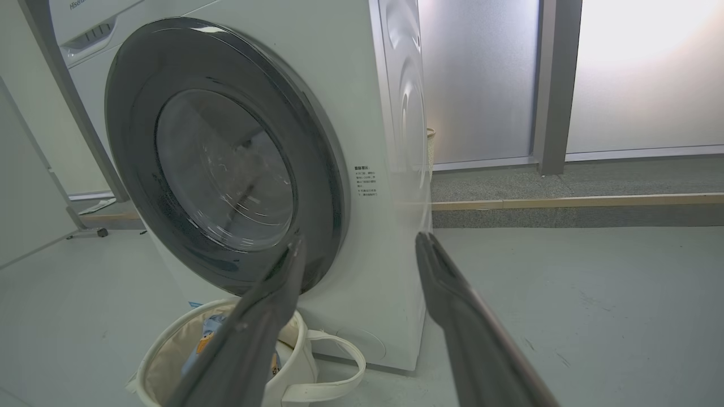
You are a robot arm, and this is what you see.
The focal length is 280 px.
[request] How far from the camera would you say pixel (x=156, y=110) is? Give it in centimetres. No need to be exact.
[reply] 48 cm, roughly.
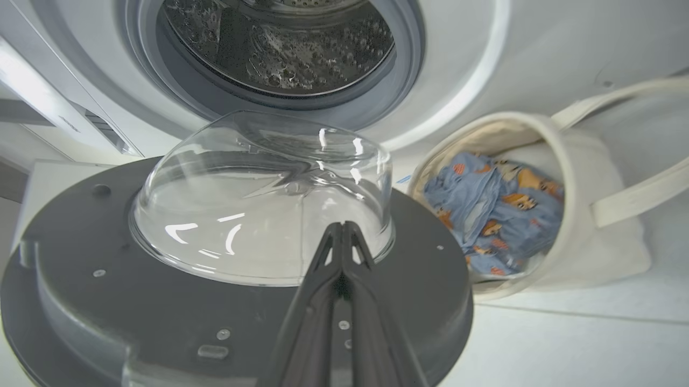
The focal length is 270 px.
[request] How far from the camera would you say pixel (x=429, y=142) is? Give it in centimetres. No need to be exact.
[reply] 44 cm, roughly.
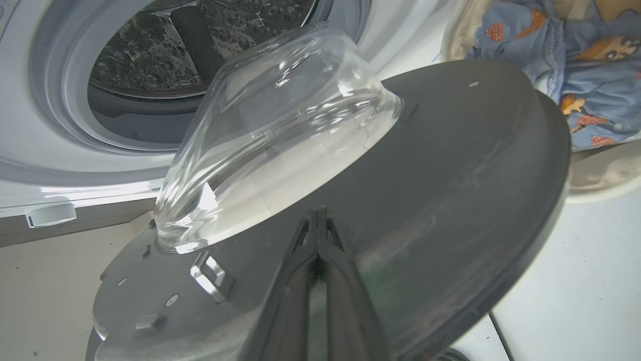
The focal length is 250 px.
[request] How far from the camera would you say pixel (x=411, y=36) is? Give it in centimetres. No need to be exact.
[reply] 30 cm, roughly.
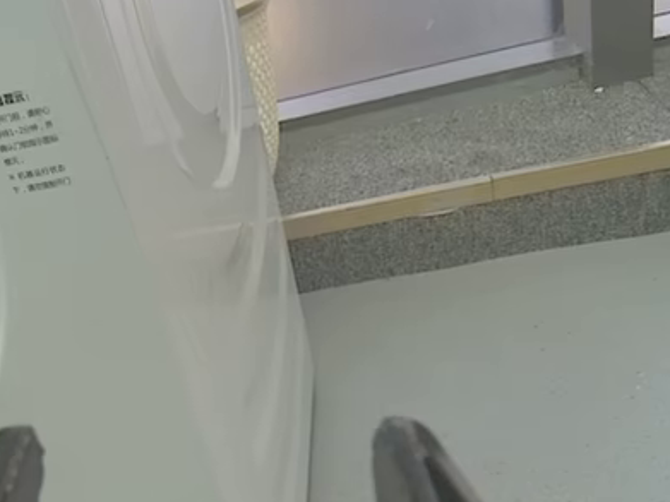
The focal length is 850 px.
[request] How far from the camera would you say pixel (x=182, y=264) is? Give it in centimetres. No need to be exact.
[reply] 47 cm, roughly.
